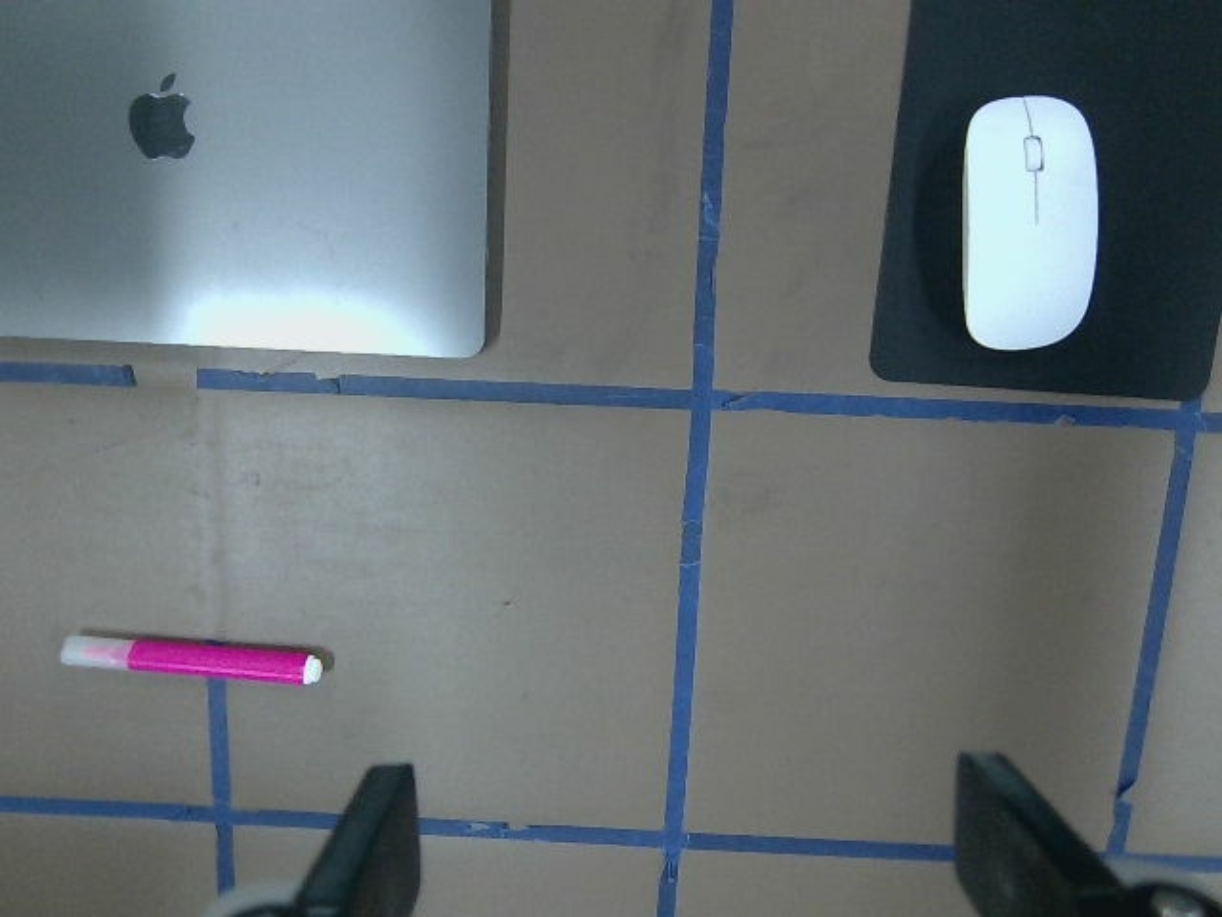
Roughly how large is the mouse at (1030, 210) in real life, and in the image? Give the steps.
Physical span ≈ 11.3 cm
Edge pixels: (1030, 96), (1030, 348)
Span in the image = 348 − 96 = 252 px
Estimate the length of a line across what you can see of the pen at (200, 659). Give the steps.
Physical span ≈ 13.7 cm
Edge pixels: (64, 648), (321, 669)
Span in the image = √((321 − 64)² + (669 − 648)²) = 258 px
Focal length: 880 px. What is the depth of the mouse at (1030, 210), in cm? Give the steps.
Distance = focal length × physical span / span in the image = 880 × 11.3 / 252 = 39.5 cm
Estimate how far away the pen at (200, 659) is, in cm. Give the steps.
Distance = focal length × physical span / span in the image = 880 × 13.7 / 258 = 46.7 cm
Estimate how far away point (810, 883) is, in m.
0.484
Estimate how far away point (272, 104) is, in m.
0.407
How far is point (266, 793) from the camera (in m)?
0.480
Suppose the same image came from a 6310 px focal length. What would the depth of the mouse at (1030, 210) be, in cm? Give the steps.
Distance = focal length × physical span / span in the image = 6310 × 11.3 / 252 = 282.9 cm
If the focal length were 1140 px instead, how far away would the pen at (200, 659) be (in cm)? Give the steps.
Distance = focal length × physical span / span in the image = 1140 × 13.7 / 258 = 60.5 cm
